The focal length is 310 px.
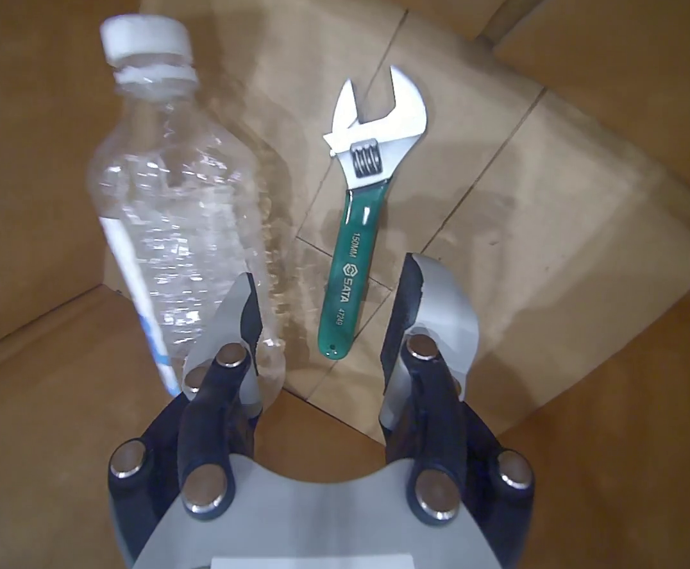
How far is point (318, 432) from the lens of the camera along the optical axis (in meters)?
0.21

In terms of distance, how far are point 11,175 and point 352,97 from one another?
6.03 inches

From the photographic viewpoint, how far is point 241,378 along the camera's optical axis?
0.08m

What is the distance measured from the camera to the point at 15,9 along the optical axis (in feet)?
0.29

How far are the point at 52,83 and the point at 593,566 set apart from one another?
0.976 ft

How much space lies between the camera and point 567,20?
6.7 centimetres

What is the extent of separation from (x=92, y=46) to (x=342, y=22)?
11.1cm

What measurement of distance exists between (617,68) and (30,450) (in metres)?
0.26

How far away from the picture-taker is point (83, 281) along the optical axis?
0.19 meters

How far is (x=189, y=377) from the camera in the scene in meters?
0.08

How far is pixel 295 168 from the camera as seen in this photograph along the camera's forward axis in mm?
148

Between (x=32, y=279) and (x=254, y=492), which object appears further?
(x=32, y=279)

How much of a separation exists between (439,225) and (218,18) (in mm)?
134

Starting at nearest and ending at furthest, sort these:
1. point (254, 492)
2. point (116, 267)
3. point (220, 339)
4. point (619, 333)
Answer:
point (254, 492) < point (220, 339) < point (619, 333) < point (116, 267)

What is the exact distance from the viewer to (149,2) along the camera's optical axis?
0.411 feet

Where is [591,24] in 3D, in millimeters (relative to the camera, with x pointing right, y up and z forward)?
(54, 57, 64)

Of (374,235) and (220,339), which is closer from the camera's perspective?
(220,339)

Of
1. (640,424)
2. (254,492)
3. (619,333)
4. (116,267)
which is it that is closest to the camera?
(254,492)

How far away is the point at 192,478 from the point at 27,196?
0.17 meters

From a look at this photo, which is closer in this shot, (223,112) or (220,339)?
(220,339)

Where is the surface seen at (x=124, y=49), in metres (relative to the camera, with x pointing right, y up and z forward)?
(-0.077, 0.082, 0.097)

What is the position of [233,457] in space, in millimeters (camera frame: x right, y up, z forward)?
(-24, -37, 63)

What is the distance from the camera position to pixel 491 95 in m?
0.12
